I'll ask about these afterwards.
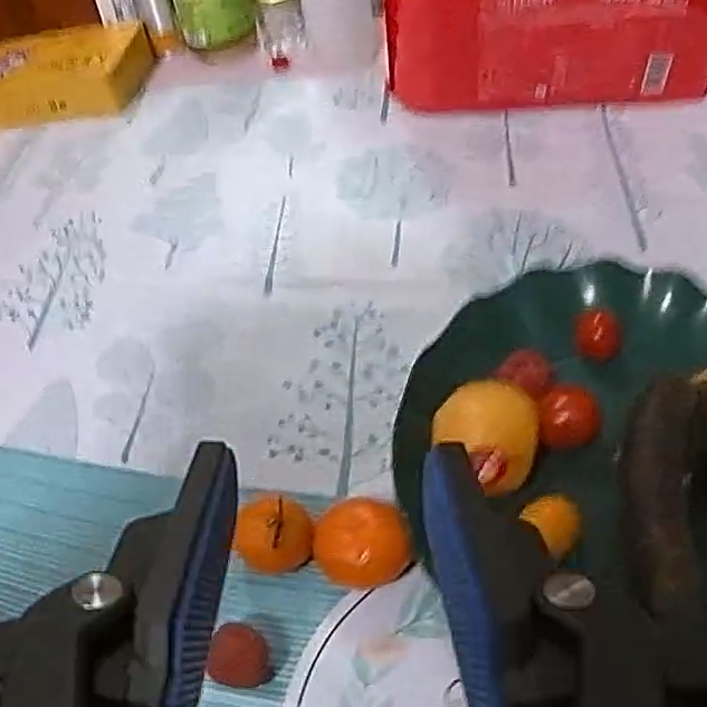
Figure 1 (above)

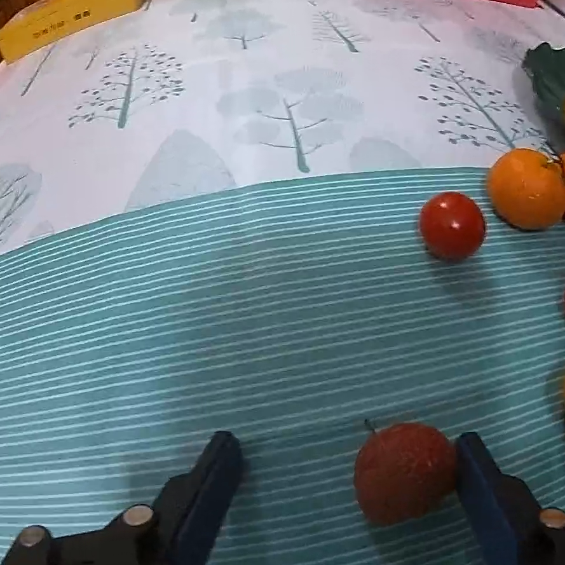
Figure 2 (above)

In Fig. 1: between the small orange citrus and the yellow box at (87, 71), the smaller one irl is the small orange citrus.
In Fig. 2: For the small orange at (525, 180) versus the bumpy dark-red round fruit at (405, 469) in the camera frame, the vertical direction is up.
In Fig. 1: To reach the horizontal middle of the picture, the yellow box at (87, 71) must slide right.
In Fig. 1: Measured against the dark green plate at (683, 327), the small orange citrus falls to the left in the image.
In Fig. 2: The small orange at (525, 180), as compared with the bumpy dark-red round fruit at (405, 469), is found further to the right in the image.
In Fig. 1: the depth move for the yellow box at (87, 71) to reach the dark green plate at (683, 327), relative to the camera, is closer
